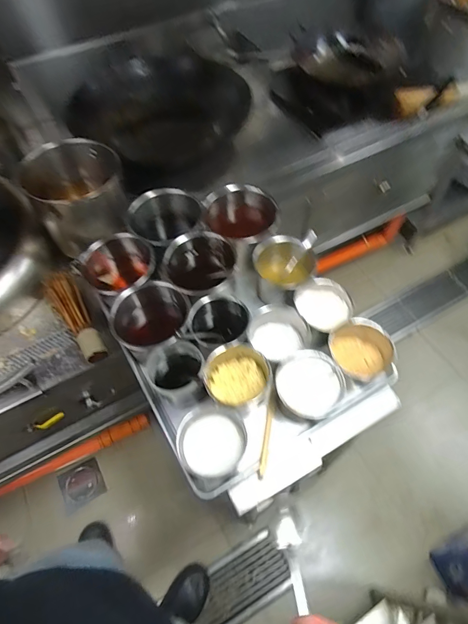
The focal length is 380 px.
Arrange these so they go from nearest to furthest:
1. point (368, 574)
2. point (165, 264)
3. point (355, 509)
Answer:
point (165, 264) < point (368, 574) < point (355, 509)

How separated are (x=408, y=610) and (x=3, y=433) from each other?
1221mm

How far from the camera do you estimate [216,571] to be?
128.2 cm

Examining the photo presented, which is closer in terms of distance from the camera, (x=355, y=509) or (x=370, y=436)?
(x=355, y=509)

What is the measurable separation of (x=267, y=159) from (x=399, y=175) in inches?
20.19

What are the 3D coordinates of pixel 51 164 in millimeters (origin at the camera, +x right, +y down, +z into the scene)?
(-489, -394, 1060)

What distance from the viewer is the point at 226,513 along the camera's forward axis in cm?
134.5

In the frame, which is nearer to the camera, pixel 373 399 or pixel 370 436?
pixel 373 399

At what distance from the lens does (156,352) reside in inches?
27.69

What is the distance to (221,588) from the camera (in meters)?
1.251

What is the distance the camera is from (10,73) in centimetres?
123.6

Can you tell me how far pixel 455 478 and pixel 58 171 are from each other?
1.681 metres

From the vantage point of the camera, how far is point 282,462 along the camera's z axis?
2.276 ft

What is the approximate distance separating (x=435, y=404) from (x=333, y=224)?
86.6 cm

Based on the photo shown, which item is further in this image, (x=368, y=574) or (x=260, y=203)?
(x=368, y=574)

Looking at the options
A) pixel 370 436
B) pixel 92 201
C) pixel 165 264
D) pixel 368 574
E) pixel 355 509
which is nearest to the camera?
pixel 165 264

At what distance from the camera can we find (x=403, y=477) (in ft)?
4.619

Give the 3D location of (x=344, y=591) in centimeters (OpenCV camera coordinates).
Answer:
(37.3, 93.8, 121.3)

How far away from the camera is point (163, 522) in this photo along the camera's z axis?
1.362 meters

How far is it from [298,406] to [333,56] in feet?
4.373

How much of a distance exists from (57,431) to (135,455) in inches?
19.17

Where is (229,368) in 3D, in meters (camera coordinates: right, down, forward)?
(-0.008, 0.113, 0.748)

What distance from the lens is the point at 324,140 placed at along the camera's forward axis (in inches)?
51.47
